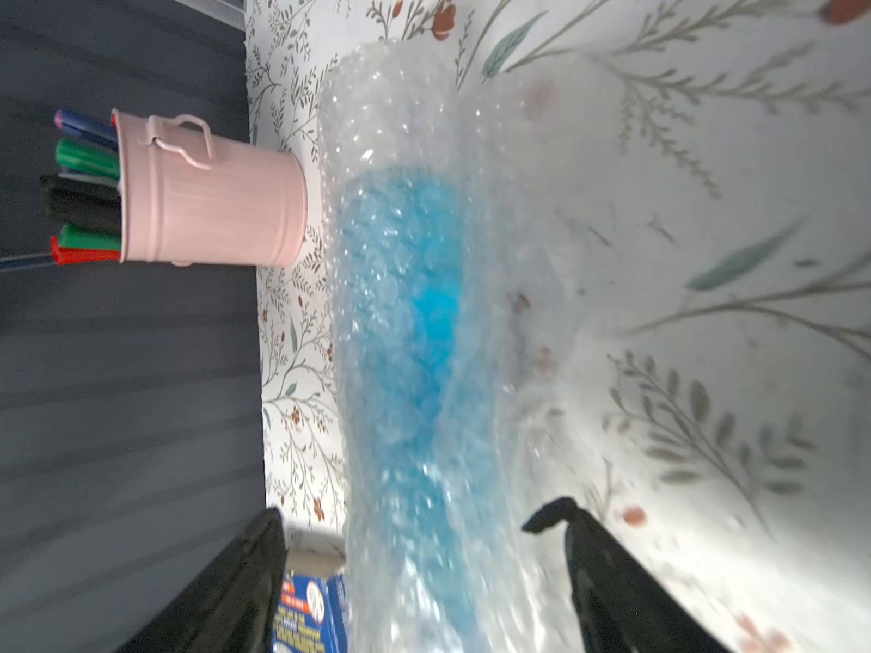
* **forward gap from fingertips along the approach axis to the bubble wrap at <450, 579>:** 0.007 metres
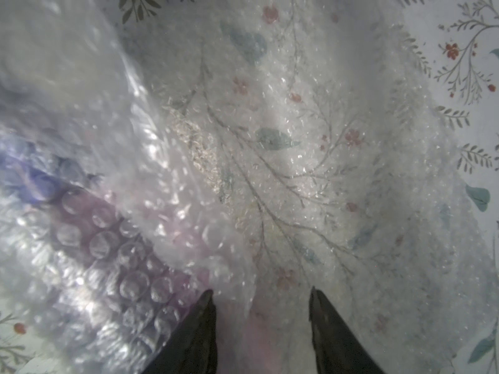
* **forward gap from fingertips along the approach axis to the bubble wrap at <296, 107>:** 0.092 metres
